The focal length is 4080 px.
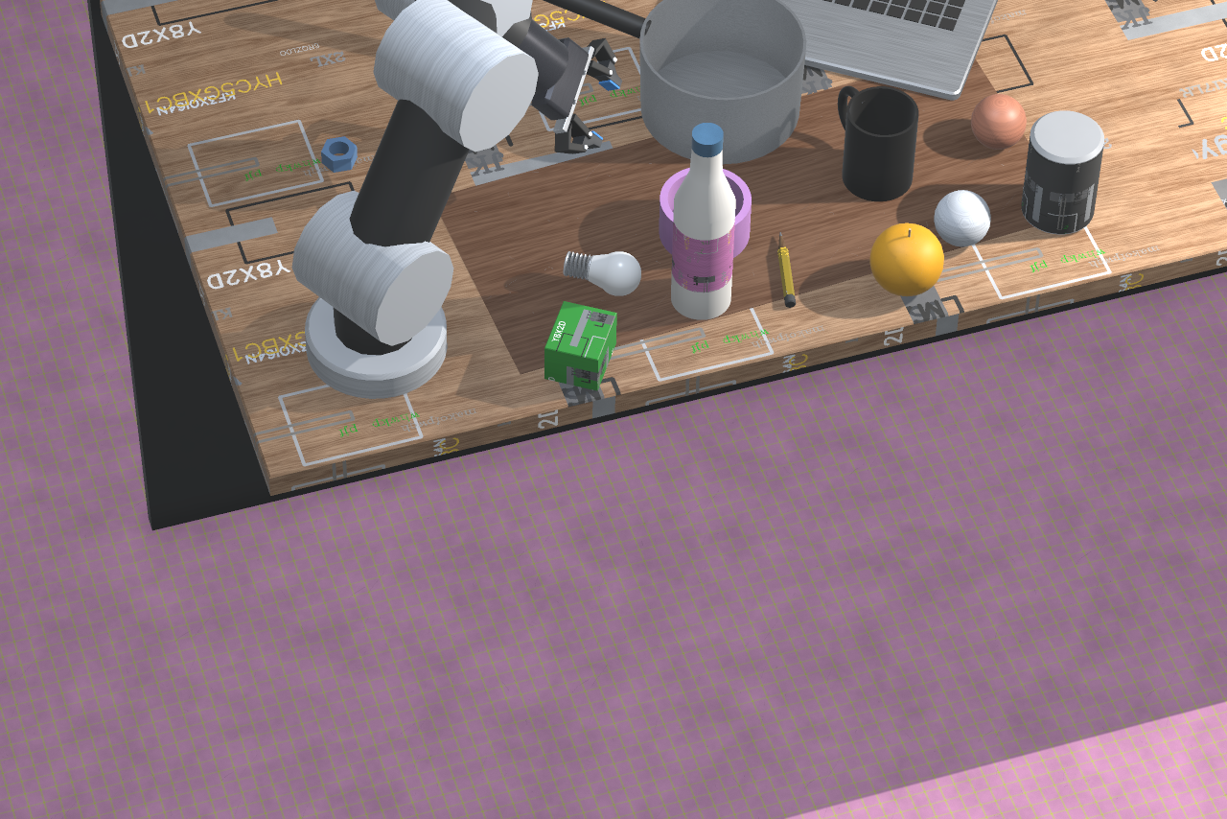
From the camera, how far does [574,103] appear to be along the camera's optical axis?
13.298ft

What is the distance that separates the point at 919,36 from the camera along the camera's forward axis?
4.286 metres

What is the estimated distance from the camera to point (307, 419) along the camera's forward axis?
3948 mm

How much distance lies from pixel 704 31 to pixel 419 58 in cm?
53.7

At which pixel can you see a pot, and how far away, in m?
(714, 70), 4.261 m

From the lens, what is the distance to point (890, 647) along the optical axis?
4.902 metres

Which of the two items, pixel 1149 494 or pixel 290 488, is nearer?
pixel 290 488

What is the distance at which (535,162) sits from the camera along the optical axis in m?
4.177

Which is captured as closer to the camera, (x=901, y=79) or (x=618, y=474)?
(x=901, y=79)

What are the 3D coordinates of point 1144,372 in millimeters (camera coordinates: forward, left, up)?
(5194, -675, 47)

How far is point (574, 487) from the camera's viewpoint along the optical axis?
5060 millimetres

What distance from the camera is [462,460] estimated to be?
5.086 metres

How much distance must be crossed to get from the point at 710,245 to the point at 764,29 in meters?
0.373

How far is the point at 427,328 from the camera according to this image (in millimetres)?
3980

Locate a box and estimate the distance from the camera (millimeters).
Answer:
(580,345), 3952 millimeters

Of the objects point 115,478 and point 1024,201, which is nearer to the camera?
point 1024,201

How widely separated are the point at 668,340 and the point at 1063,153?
0.433m

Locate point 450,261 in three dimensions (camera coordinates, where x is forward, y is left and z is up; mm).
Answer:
(3908, 156, 142)

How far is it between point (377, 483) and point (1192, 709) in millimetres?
1037
